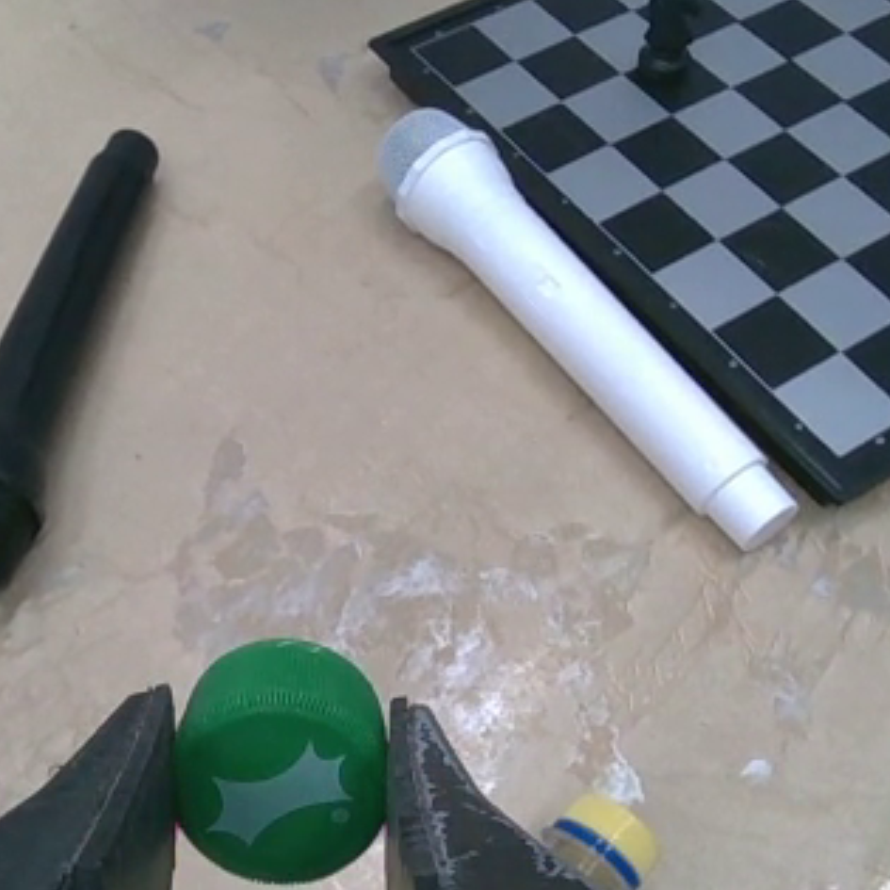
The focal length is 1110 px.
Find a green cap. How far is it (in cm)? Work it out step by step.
Position in the image: (281, 733)
Opposite edges: (281, 639), (281, 882)
Span in pixels = 882 - 639 = 243 px
True span ≈ 3.1 cm
Depth = focal length · true span / span in pixels = 1110 · 3.1 / 243 = 14.2 cm
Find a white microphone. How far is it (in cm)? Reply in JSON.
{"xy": [445, 173], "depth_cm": 45.2}
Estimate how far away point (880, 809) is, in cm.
35.5
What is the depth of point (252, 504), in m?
0.423
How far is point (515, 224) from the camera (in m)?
0.444
